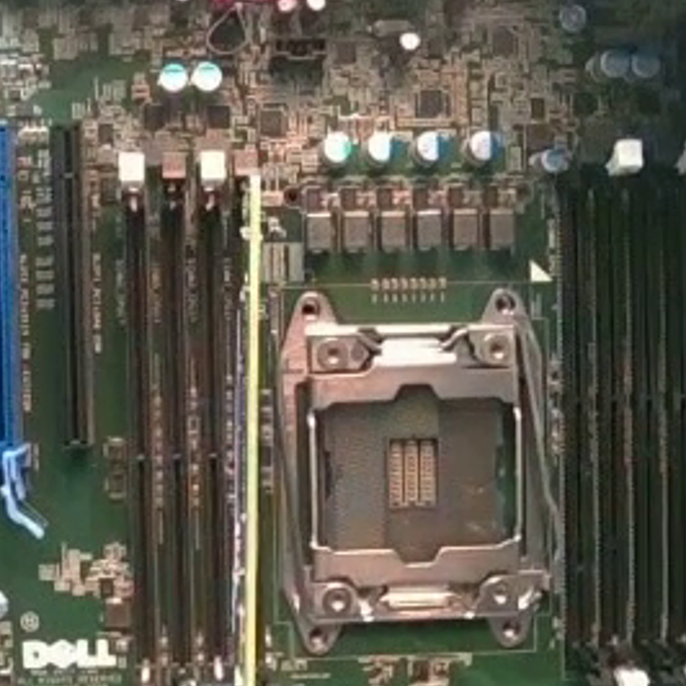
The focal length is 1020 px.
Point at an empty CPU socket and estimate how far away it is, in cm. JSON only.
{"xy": [411, 470], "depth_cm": 29.3}
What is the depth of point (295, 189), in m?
0.292
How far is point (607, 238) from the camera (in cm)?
29.2
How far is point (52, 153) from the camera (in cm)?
28.2
